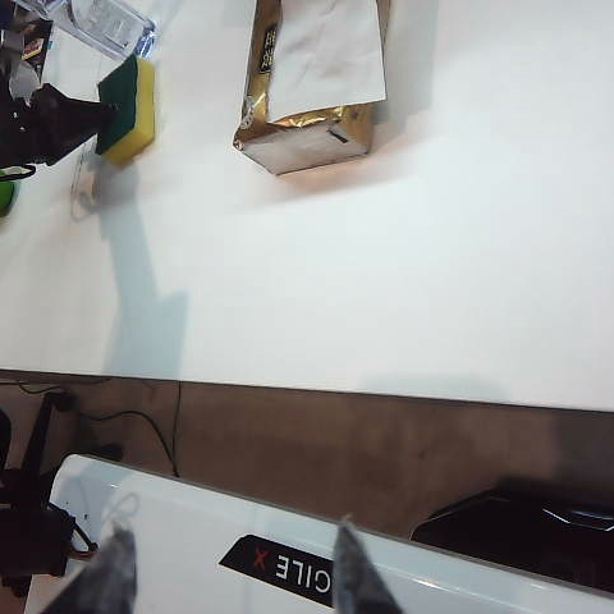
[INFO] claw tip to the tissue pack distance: 36 cm
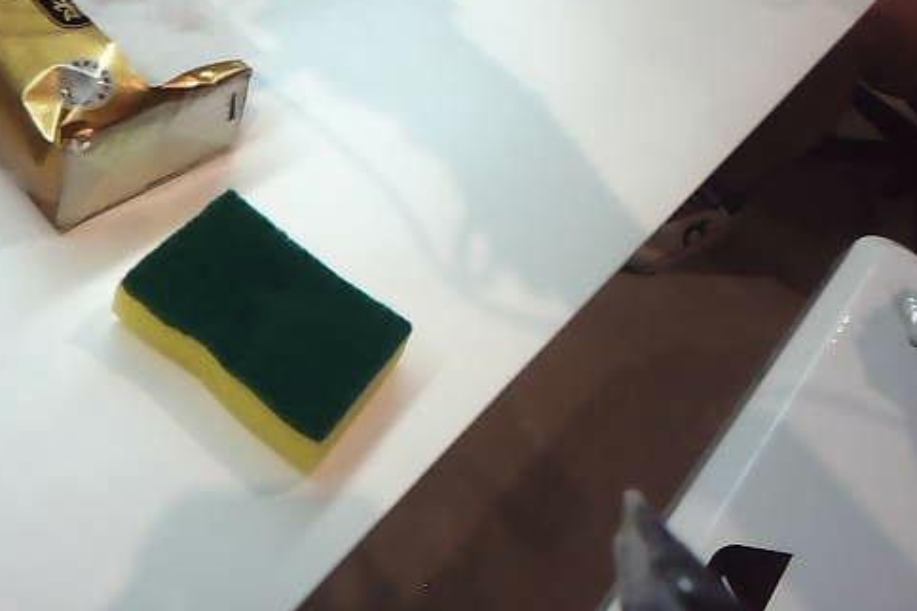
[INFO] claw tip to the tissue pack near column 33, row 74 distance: 30 cm
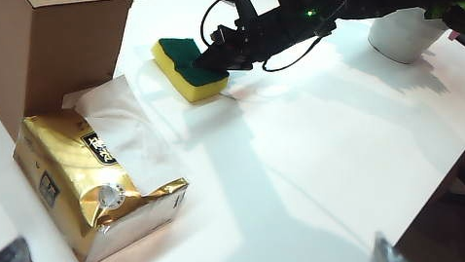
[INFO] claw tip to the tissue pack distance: 30 cm
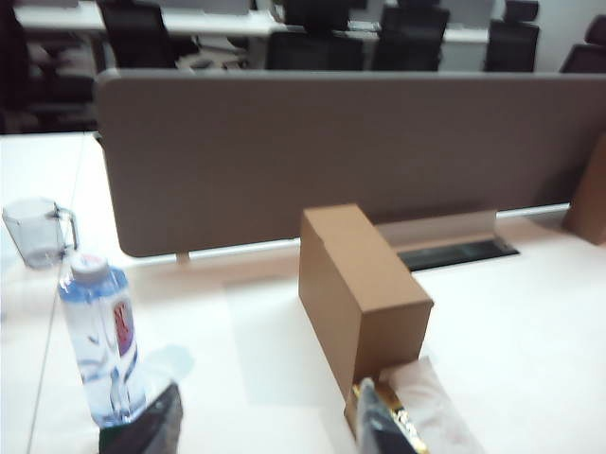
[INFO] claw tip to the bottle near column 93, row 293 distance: 37 cm
